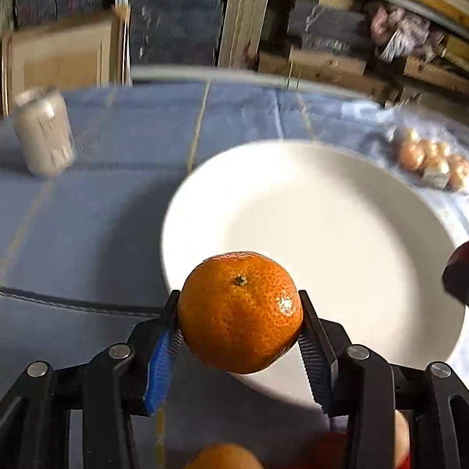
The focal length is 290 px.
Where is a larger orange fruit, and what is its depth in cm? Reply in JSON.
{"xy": [239, 303], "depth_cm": 8.9}
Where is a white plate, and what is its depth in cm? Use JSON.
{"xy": [354, 238], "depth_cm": 25.2}
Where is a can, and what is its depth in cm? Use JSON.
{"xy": [42, 124], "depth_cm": 23.0}
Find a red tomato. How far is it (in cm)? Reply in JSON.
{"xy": [323, 451], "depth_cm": 11.6}
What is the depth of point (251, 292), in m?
0.091
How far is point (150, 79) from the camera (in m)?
1.119
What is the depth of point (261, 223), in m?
0.250
